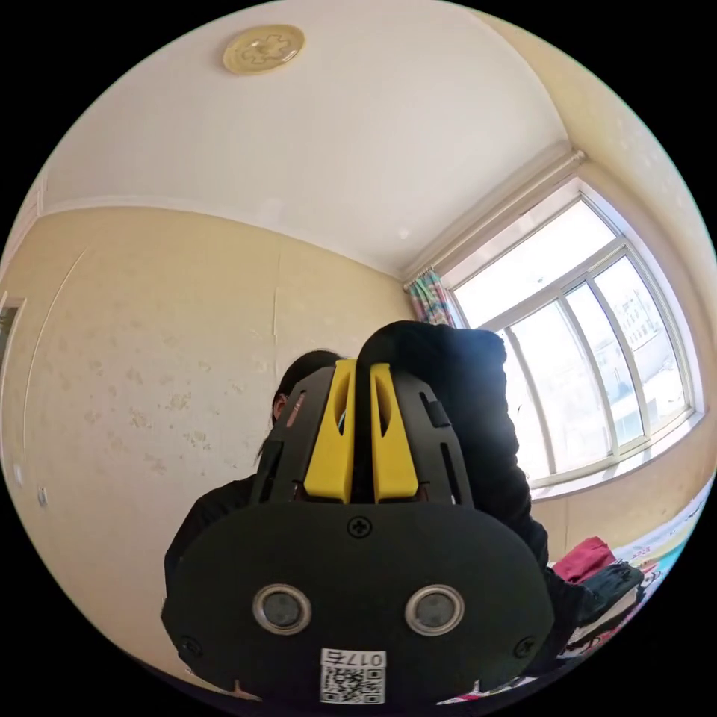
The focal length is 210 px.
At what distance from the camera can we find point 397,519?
0.046m

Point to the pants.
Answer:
(463,403)

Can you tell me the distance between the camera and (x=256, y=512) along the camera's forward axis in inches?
1.79

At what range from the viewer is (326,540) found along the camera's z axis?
0.135 feet

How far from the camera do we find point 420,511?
0.155 feet

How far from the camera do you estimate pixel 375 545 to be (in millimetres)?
40

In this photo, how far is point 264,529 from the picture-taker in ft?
0.137

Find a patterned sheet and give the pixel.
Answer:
[672,538]

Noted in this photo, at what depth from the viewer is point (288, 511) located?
0.047 metres

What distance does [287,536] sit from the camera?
0.135 ft

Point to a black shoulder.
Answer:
[205, 515]
